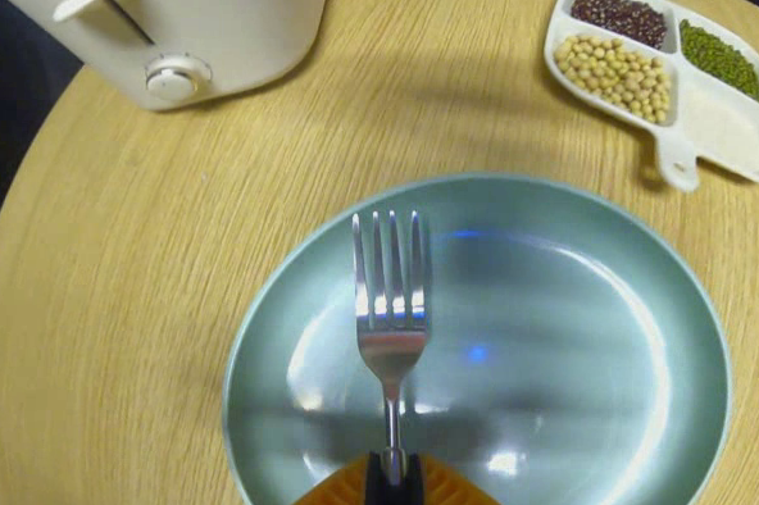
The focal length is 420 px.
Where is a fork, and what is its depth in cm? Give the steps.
Position in the image: (394, 321)
Endpoints: (359, 349), (423, 347)
Size in pixels = sqrt((423 - 359)^2 + (349 - 347)^2) = 64 px
Real size ≈ 2.3 cm
Depth = focal length * real size / size in pixels = 420 * 2.3 / 64 = 15.1 cm
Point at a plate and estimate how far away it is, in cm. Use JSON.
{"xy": [566, 391], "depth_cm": 15.8}
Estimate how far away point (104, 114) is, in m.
0.212
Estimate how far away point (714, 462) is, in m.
0.122
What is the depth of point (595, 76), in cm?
17.5
